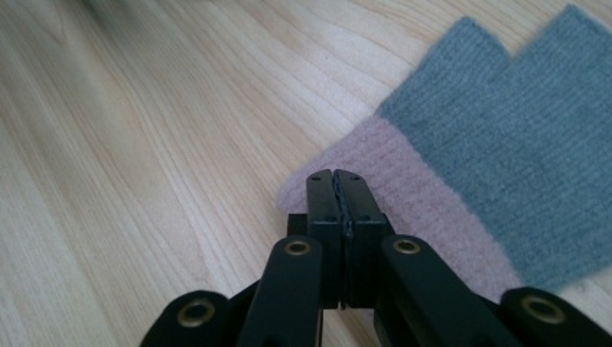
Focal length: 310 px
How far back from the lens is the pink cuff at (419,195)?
4.2 inches.
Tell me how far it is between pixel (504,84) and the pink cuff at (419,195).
3.0 inches.
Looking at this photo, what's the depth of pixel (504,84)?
5.4 inches.
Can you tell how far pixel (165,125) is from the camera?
5.6 inches.
